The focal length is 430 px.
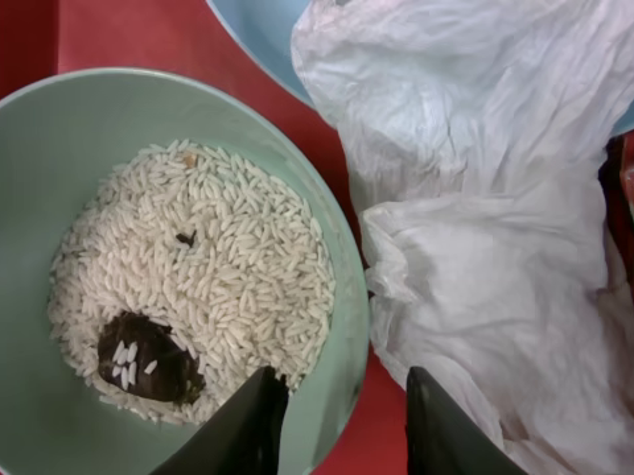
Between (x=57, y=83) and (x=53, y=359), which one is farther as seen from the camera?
(x=53, y=359)

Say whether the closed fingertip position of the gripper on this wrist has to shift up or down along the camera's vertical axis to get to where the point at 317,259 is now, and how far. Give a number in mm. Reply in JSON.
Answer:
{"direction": "up", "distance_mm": 27}

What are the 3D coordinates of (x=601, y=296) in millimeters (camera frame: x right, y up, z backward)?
(87, -18, -125)

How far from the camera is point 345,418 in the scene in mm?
104

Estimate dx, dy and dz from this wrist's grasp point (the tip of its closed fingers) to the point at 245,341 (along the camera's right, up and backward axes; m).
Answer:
(-0.028, 0.001, -0.042)

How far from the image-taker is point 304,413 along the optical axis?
0.128 meters

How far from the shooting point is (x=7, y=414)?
0.125m

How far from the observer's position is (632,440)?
123mm

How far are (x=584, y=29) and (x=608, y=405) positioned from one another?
107mm

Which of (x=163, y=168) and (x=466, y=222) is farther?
(x=163, y=168)

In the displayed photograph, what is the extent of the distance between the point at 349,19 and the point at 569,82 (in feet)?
0.158

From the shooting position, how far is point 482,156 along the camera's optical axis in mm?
104

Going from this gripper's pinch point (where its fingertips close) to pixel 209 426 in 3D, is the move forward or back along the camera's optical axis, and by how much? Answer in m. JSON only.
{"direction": "back", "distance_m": 0.027}

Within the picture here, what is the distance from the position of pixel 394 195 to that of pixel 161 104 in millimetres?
68

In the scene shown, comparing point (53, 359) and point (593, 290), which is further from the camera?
point (53, 359)

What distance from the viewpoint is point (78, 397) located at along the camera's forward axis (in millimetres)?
143

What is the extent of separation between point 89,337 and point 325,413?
0.275ft

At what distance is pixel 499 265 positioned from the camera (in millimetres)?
107

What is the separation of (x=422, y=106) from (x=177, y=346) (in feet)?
0.333

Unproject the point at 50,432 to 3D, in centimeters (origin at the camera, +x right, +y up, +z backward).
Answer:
(-7.9, -5.8, -13.1)

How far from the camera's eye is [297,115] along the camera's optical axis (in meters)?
0.143

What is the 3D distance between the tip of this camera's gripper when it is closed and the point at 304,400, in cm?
4.2

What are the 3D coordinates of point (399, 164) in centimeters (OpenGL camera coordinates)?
(2.3, 2.1, -12.0)

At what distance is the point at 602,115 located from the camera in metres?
0.088

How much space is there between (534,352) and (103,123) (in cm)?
13.7
